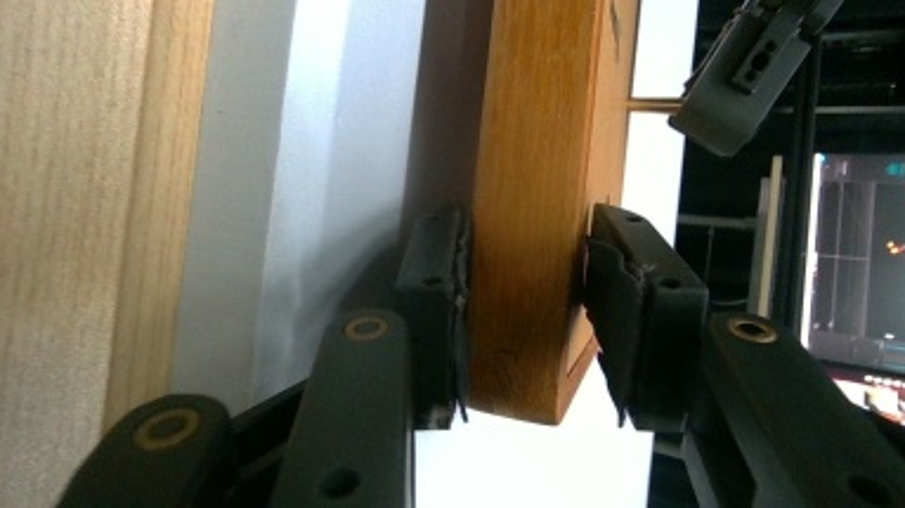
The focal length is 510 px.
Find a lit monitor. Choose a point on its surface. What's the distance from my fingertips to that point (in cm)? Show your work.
Where the fingertips would meet: pixel (516, 263), depth ≈ 11.2 cm
Lit monitor: pixel (880, 261), depth ≈ 174.2 cm
Ahead = object depth - fingertip depth = 174.2 - 11.2 = 163.0 cm
Right of the fingertips ≈ 137.9 cm
Down from the fingertips ≈ 11.3 cm
Straight-line distance = sqrt(ahead^2 + right^2 + down^2) = sqrt(163.0^2 + 137.9^2 + 11.3^2) = 213.8 cm
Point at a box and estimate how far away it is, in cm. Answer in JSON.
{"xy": [544, 178], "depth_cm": 9.3}
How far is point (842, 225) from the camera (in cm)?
179.3
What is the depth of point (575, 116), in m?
0.09
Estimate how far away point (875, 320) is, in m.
1.73
